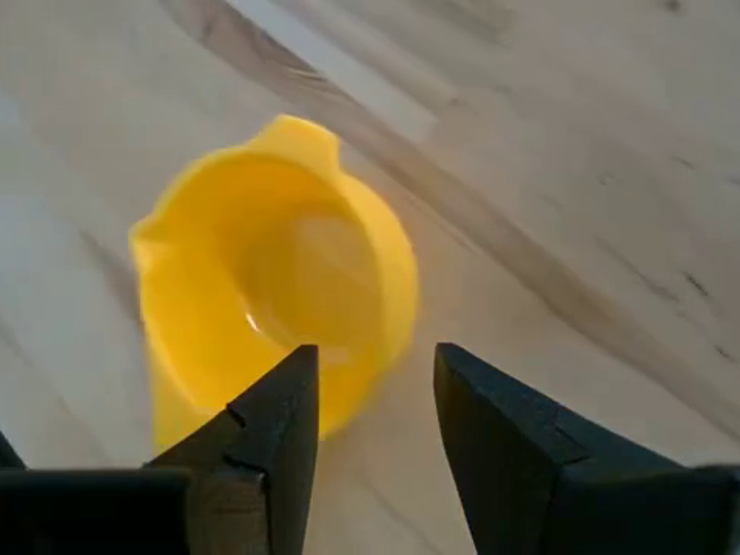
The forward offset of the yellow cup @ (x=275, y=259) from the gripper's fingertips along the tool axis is 0.053 m.
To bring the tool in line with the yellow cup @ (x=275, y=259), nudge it left.
